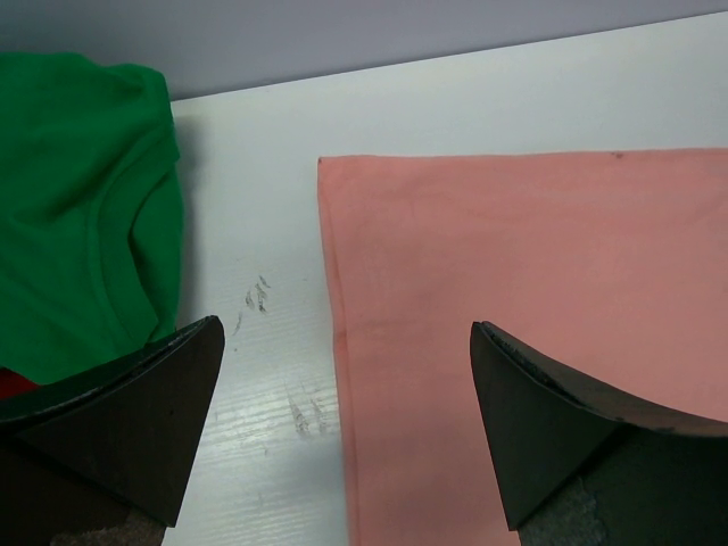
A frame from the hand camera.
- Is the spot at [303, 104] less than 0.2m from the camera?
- no
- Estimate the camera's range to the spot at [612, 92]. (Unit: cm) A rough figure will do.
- 36cm
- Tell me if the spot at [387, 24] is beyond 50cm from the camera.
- no
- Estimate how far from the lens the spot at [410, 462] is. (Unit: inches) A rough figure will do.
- 11in
